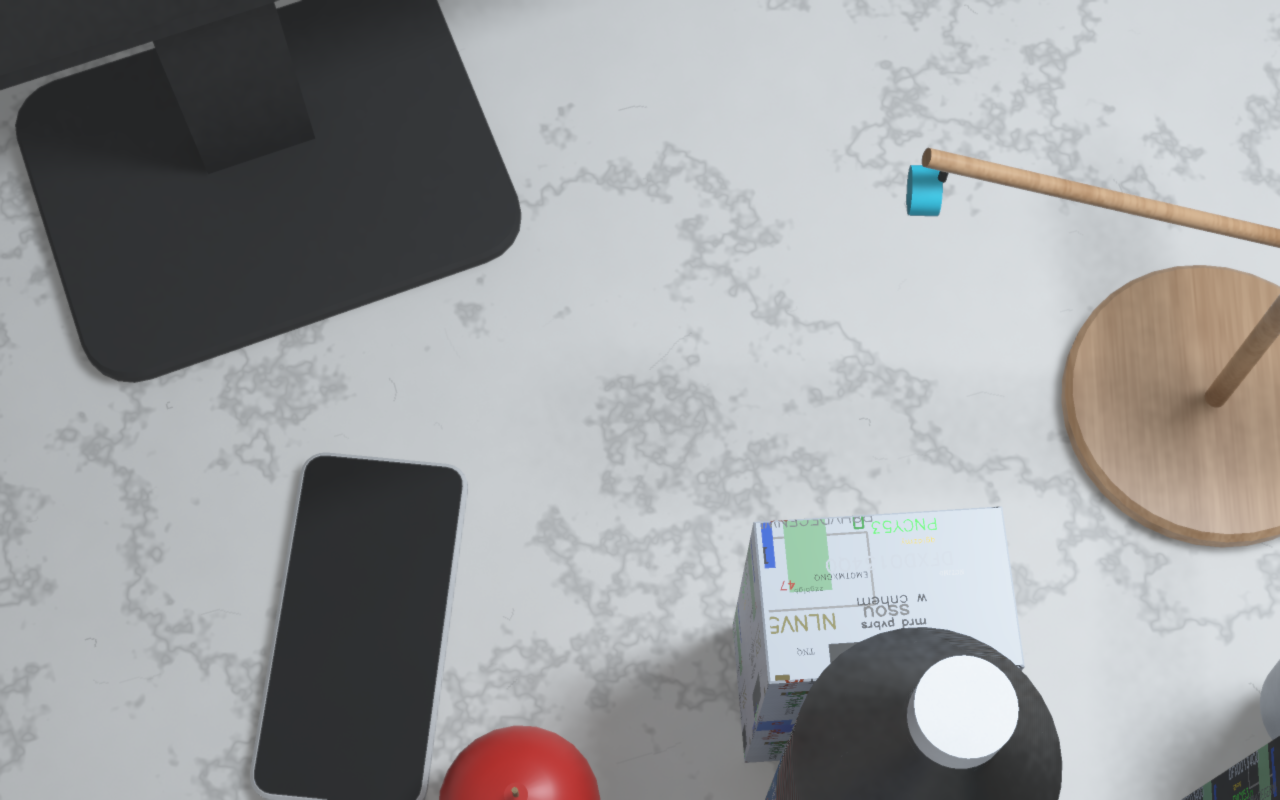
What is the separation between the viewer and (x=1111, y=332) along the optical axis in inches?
36.84

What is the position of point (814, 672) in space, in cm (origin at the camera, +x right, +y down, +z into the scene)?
(6.5, 10.1, 73.0)

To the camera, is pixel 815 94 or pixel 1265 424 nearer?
pixel 1265 424

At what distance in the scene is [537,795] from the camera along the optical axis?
0.807 meters

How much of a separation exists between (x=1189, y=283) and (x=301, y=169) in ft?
1.422

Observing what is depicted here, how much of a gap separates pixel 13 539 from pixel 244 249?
174mm

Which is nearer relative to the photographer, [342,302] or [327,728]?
[327,728]

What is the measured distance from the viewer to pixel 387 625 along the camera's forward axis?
2.912 feet

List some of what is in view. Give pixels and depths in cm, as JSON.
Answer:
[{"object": "phone", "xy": [361, 631], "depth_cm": 88.7}, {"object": "cap", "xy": [923, 192], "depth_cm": 72.5}]

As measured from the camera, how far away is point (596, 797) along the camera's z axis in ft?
2.712

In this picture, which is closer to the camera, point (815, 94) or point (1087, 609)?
point (1087, 609)

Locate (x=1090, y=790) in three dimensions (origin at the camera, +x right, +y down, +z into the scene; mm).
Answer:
(199, 172, 872)

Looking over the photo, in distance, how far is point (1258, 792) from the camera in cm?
66.5

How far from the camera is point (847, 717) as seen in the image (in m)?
0.620

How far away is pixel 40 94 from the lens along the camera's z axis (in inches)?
38.67

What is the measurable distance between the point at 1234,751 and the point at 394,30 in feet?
1.744

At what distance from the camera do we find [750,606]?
79.0cm

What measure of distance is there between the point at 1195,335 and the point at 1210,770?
0.670 ft
